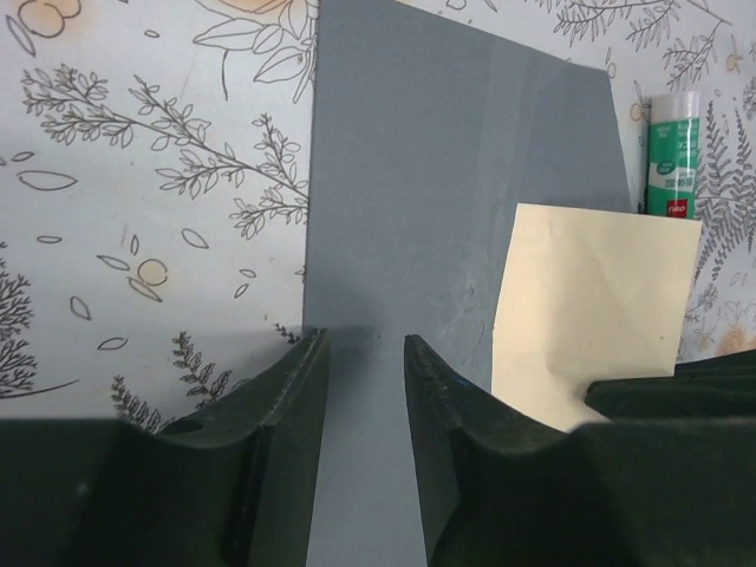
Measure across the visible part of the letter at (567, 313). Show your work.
Actual size ~ 7.4 cm
Edge pixels: (499, 301), (680, 335)
Size in the image = sqrt((680 - 499)**2 + (335 - 301)**2) = 184 px
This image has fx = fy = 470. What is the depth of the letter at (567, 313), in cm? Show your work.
Depth = focal length * actual size / size in the image = 470 * 7.4 / 184 = 18.9 cm
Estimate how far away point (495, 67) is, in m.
0.170
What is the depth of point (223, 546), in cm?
5.7
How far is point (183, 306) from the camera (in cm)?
13.0
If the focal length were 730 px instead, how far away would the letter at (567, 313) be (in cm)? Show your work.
Depth = focal length * actual size / size in the image = 730 * 7.4 / 184 = 29.4 cm
